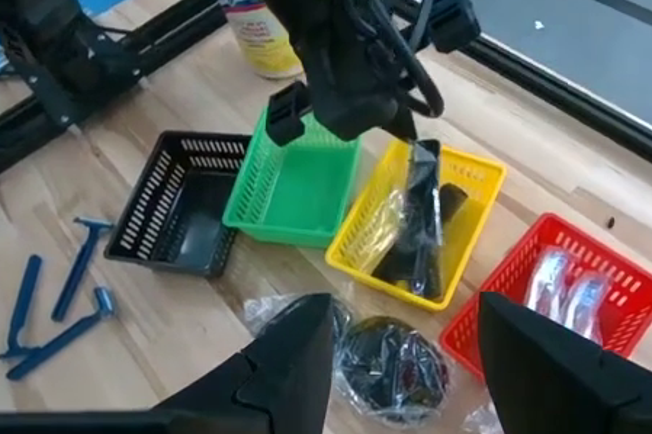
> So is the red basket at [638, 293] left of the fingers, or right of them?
right
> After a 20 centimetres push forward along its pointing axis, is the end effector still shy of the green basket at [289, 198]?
Yes
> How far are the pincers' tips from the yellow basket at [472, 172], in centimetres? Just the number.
36.1
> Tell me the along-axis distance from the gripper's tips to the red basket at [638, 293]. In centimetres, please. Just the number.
24.3
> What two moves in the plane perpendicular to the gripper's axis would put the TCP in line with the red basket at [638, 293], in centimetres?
right by 20.9, down by 12.7
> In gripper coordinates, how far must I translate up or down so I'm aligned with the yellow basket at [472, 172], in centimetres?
down by 5.2
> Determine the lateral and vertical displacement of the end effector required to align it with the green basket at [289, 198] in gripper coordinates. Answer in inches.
left by 3.8, down by 3.7
